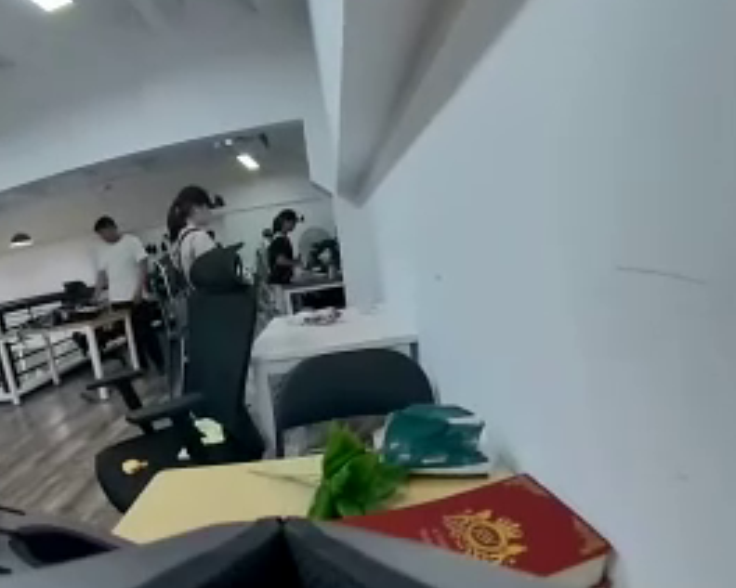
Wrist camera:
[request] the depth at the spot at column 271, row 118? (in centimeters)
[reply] 325.7 centimeters
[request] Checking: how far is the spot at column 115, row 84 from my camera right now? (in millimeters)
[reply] 3064 millimeters
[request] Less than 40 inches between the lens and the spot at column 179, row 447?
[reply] no
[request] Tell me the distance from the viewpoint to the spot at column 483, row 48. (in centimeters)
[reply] 54.3 centimeters
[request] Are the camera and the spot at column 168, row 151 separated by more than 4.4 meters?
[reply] no
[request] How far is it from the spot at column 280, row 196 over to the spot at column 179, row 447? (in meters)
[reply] 3.463 meters
